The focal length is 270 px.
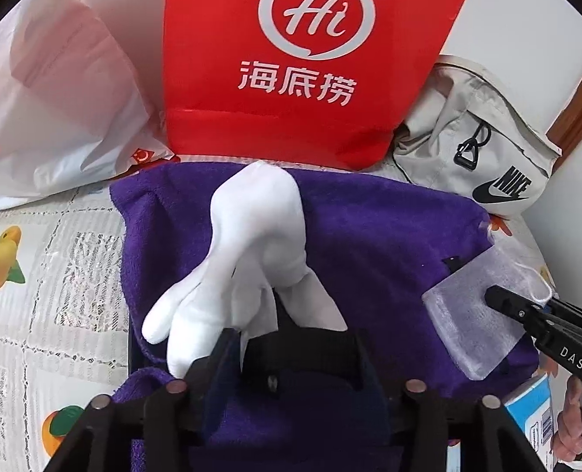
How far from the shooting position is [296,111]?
0.722 feet

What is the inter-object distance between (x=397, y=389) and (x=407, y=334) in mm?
127

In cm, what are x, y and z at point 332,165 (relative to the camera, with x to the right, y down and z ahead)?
(4.3, -7.5, 27.5)

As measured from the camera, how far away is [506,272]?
0.641 feet

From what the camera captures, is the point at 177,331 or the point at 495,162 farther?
the point at 495,162

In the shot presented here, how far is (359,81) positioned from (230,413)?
0.859ft

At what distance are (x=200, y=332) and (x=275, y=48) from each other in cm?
20.0

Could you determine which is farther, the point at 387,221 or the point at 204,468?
the point at 387,221

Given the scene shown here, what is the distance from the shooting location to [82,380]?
0.364 ft

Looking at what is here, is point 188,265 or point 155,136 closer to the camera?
point 188,265

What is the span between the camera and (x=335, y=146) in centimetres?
25.4

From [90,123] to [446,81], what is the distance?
0.339 meters

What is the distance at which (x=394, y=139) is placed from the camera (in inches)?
12.38

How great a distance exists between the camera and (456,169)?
0.885ft

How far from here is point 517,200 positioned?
304mm

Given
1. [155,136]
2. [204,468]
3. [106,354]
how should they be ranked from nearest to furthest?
[204,468]
[106,354]
[155,136]

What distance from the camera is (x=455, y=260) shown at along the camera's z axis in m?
0.244

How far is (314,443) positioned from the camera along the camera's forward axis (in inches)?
4.75

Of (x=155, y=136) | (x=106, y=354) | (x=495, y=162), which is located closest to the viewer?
(x=106, y=354)

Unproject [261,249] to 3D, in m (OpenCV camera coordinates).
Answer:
(-0.015, 0.007, 0.134)

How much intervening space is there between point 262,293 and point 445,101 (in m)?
0.281

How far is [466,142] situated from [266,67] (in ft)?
0.771

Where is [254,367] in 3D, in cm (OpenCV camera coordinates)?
(-1.6, 5.6, 10.3)
